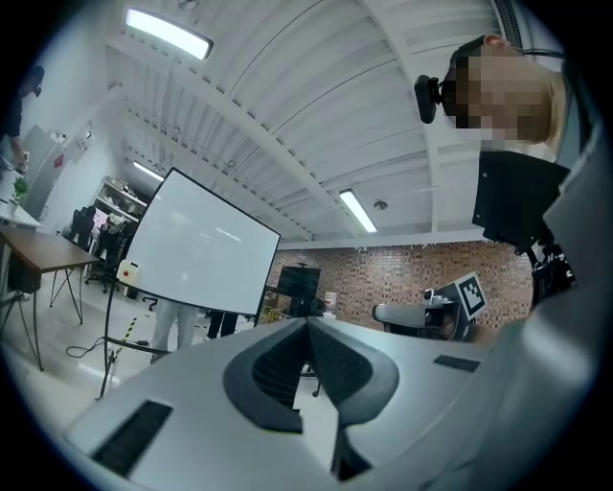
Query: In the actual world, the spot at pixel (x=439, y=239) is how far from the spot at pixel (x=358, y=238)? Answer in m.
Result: Approx. 2.10 m.
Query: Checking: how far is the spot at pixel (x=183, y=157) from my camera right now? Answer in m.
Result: Approx. 2.40 m.
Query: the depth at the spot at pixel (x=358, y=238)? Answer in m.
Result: Approx. 4.08 m.
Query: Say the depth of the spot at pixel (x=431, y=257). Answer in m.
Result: Approx. 2.71 m.
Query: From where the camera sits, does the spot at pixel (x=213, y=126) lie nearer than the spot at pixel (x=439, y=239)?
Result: Yep.
